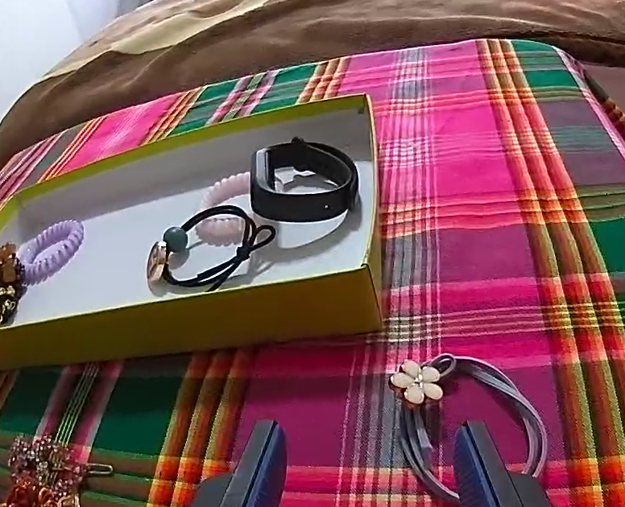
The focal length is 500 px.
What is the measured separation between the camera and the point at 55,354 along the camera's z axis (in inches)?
8.39

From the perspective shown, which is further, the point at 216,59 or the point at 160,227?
the point at 216,59

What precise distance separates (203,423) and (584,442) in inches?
5.25

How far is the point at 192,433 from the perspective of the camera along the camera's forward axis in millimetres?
172

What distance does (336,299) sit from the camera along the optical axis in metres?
0.174

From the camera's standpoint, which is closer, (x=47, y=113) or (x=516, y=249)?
(x=516, y=249)

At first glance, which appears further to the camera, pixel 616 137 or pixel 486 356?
pixel 616 137

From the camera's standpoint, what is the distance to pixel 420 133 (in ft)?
0.956

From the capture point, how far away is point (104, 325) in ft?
0.631

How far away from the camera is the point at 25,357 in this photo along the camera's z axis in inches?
8.60

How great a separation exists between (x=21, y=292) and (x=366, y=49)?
58.5cm

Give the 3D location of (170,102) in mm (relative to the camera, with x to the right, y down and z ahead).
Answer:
(-143, -152, 465)

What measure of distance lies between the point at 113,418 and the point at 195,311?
2.38 inches

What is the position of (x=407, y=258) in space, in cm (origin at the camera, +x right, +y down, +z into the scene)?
(4.1, 0.2, 20.9)

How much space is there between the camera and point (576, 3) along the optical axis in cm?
63.2

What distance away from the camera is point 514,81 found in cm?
32.0

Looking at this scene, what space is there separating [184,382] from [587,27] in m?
0.710
